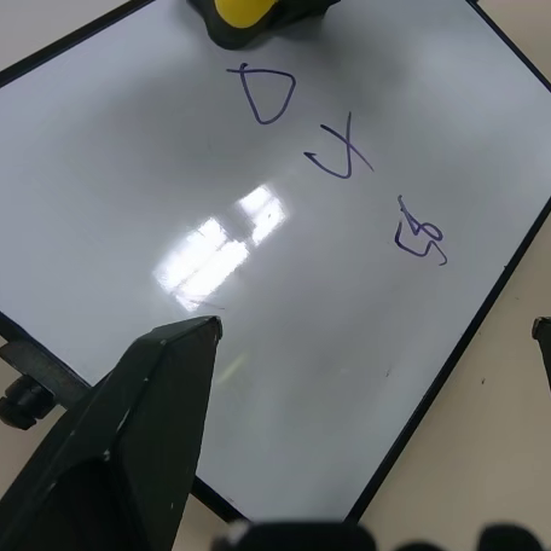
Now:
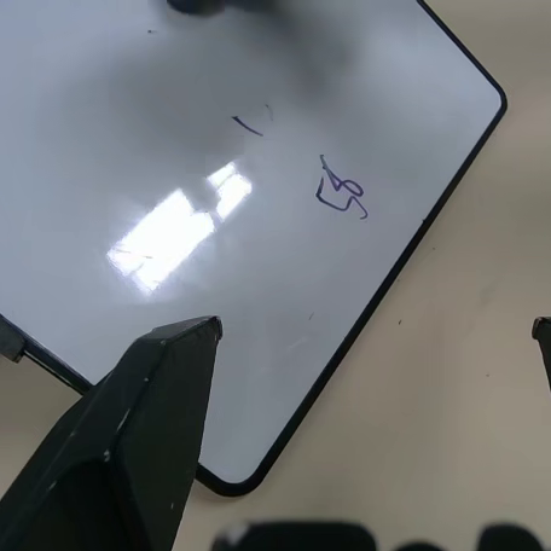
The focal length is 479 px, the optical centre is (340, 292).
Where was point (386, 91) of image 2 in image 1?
[465, 129]
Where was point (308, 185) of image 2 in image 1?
[386, 229]
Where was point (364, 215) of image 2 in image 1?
[443, 261]
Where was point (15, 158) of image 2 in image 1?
[91, 202]
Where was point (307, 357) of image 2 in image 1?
[384, 417]
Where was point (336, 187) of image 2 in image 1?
[415, 231]
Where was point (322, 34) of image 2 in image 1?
[400, 71]
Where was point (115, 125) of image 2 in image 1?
[191, 166]
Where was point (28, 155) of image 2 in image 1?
[104, 198]
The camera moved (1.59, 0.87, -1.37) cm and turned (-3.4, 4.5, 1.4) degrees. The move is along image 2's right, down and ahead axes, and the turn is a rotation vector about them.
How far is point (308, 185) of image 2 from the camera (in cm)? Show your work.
Same point in image 1: (386, 229)
Lens distortion: small
Without the rotation = (386, 229) rotated by (3.4, -4.5, -1.4) degrees = (347, 199)
Shift in x = 347 - 308 = 39 px
Pixels from centre = 347 - 340 = 7 px
Depth = (focal length × move right - pixels from centre × move ahead) / shift = (479 × 1.59 - 7 × (-1.37)) / 39 = (761.61 - (-9.59)) / 39 = 771.2 / 39 = 19.8 cm
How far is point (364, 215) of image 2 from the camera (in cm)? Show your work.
Same point in image 1: (443, 261)
Lens distortion: small
Without the rotation = (443, 261) rotated by (3.4, -4.5, -1.4) degrees = (404, 231)
Shift in x = 404 - 364 = 40 px
Pixels from centre = 404 - 340 = 64 px
Depth = (focal length × move right - pixels from centre × move ahead) / shift = (479 × 1.59 - 64 × (-1.37)) / 40 = (761.61 - (-87.68)) / 40 = 849.29 / 40 = 21.2 cm
